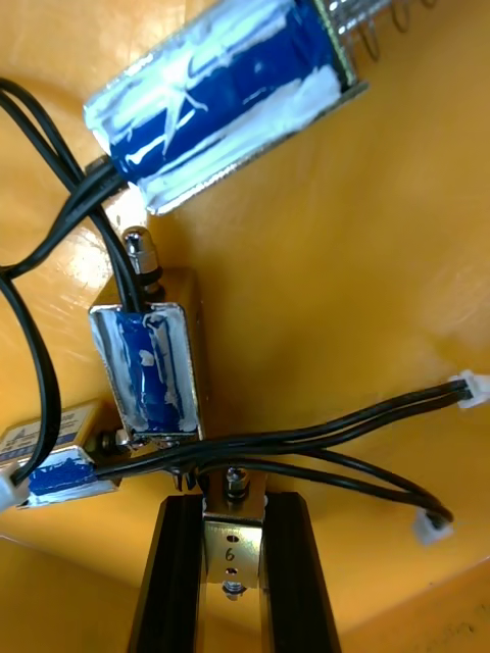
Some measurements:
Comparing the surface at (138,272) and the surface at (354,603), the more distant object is the surface at (354,603).
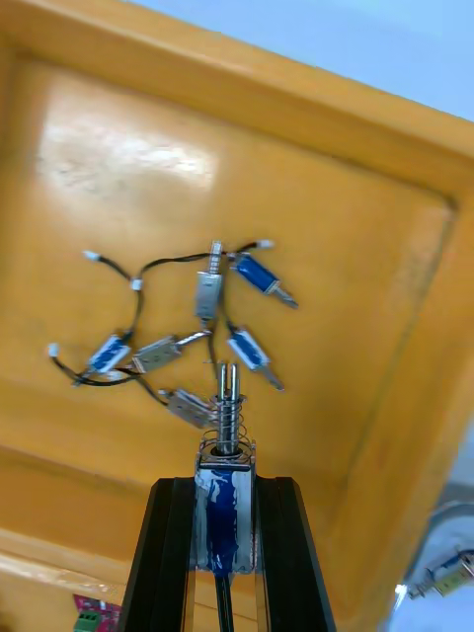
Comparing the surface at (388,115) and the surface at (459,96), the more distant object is the surface at (459,96).
